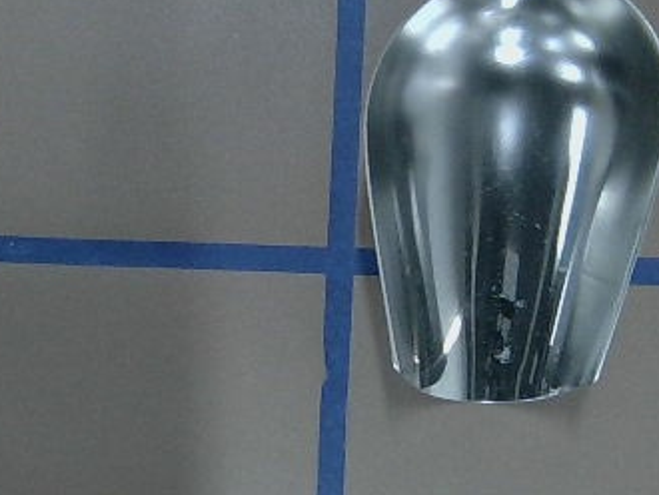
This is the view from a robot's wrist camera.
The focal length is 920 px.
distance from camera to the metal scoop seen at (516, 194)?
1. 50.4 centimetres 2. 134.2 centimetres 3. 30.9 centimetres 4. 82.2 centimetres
3
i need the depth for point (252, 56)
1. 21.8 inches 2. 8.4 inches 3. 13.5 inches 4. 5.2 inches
3
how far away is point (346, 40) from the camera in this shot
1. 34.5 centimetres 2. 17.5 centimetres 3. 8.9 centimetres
1
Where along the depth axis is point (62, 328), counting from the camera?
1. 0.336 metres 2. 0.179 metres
1
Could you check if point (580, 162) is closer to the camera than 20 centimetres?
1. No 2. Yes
1
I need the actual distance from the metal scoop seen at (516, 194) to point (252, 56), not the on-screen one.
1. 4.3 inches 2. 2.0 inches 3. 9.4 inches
1
